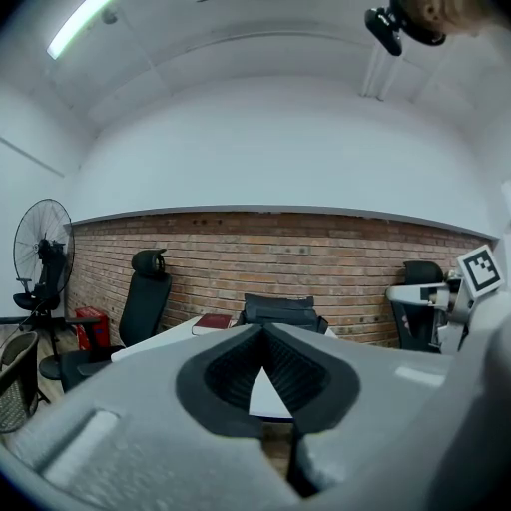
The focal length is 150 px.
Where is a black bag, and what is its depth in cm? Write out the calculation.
Location: (278, 311)
Edge pixels: (243, 307), (319, 315)
Size in pixels = sqrt((319 - 243)^2 + (315 - 307)^2) = 76 px
Real size ≈ 31.0 cm
Depth = focal length * real size / size in pixels = 150 * 31.0 / 76 = 61.2 cm
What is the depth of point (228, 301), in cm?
87.4
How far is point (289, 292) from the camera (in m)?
0.848
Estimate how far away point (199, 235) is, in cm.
96.0
